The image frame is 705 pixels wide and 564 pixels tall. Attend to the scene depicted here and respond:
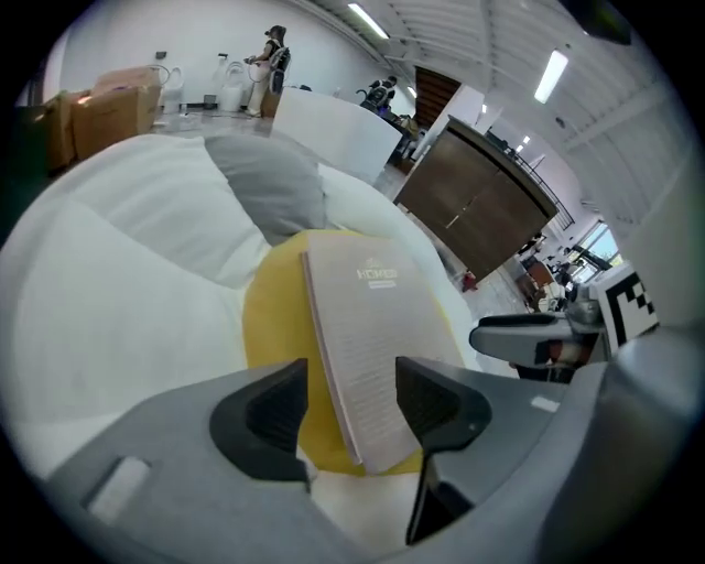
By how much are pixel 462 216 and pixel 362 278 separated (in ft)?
3.14

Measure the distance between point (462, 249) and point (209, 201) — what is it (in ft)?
3.71

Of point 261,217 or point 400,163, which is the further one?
point 400,163

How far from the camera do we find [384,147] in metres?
1.37

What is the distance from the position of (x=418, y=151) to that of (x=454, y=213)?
3421 millimetres

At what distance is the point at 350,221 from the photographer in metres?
0.34

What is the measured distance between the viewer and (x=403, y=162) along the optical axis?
118.45 inches

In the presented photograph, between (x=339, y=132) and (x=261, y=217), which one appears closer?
(x=261, y=217)

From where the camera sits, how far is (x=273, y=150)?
27.2cm

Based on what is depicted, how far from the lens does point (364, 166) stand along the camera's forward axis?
1449 millimetres

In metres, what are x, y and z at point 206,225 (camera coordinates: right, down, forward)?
(-0.189, -0.075, 0.171)

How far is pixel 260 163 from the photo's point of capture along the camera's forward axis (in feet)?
0.81

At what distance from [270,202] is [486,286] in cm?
182.3

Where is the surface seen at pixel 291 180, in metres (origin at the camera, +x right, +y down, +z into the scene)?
(-0.116, -0.200, 0.284)

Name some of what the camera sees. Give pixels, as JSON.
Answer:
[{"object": "book", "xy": [369, 342]}]

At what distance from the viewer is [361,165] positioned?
4.653ft

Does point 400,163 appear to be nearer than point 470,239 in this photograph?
No

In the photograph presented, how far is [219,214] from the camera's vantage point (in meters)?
0.19
